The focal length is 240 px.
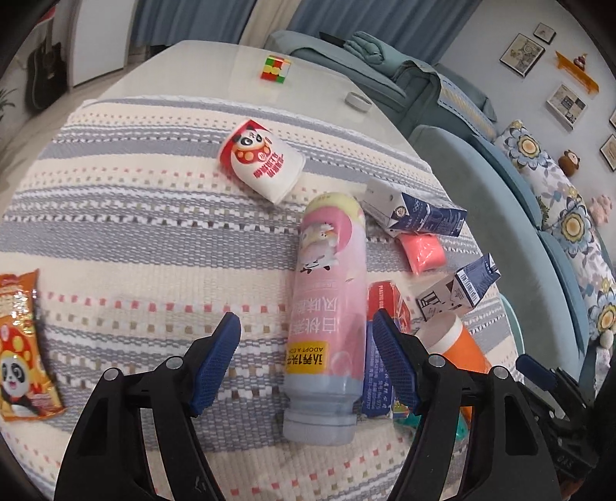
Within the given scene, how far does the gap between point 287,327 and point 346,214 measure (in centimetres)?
8.9

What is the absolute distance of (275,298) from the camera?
0.543 ft

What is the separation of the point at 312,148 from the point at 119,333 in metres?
0.298

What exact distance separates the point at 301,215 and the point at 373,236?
8.1 cm

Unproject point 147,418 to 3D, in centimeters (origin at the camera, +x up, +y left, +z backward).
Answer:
(-9.5, 9.3, -8.9)

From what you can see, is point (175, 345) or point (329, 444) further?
point (175, 345)

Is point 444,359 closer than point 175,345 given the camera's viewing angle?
Yes

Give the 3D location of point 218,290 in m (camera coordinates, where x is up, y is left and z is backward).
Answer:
(-0.023, 0.061, -0.151)

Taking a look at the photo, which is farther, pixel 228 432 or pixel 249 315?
pixel 249 315

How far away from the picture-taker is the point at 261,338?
0.147 m

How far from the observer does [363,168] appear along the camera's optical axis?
0.324 metres

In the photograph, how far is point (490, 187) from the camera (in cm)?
72.7

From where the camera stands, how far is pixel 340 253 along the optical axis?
146mm

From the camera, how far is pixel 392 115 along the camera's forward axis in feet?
3.626

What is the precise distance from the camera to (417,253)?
0.764 ft

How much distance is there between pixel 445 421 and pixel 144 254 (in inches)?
7.33

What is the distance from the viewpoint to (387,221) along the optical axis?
0.705 ft

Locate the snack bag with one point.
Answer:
(22, 347)

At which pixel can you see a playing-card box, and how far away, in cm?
(380, 295), 14.9 cm
